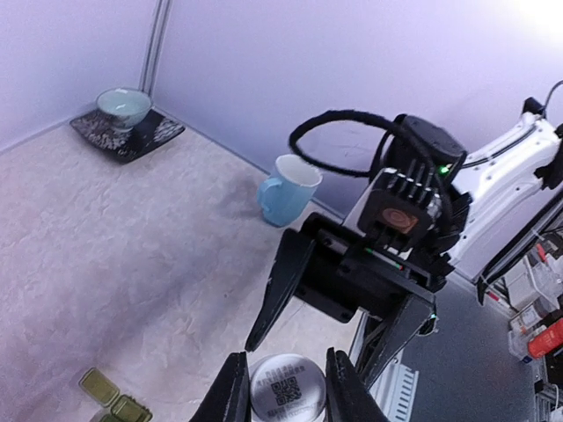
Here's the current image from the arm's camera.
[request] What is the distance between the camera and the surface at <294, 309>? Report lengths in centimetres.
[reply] 44.8 centimeters
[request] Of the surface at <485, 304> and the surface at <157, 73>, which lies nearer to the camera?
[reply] the surface at <485, 304>
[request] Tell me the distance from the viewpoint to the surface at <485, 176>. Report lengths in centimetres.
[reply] 28.5 centimeters
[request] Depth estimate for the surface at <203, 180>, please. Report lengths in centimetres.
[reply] 57.8 centimeters
